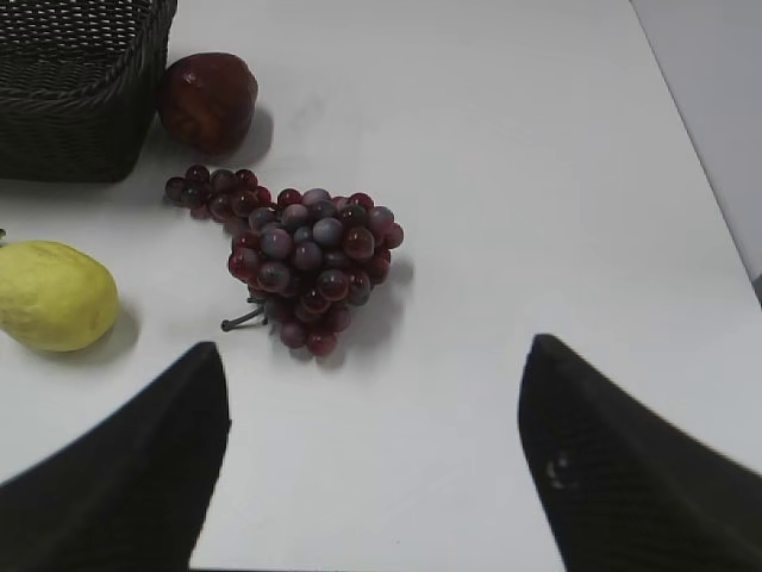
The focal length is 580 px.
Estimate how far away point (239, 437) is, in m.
0.34
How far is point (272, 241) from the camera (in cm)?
32.3
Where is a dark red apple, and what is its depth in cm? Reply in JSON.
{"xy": [208, 99], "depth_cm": 42.5}
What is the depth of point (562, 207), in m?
0.44
